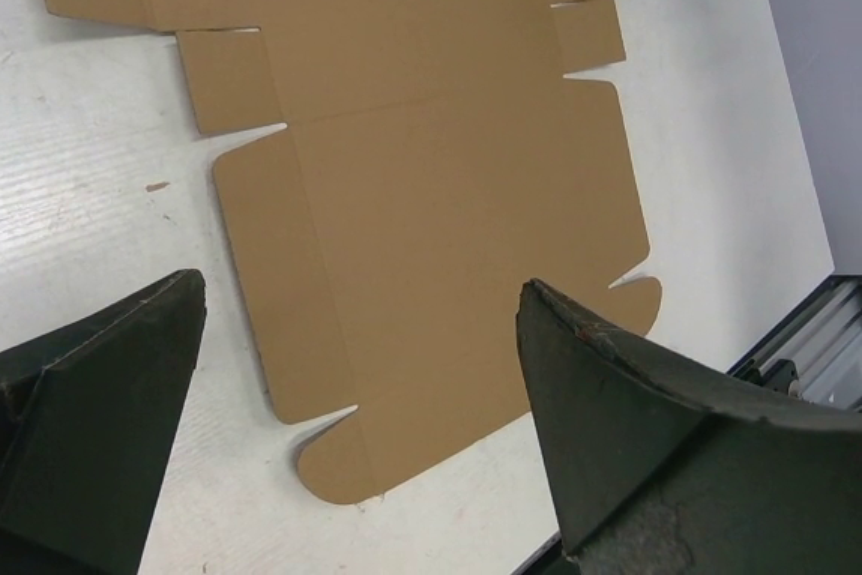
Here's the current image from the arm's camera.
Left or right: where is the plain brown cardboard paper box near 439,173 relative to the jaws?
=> Right
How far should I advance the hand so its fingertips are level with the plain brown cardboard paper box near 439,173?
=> About 0.208 meters
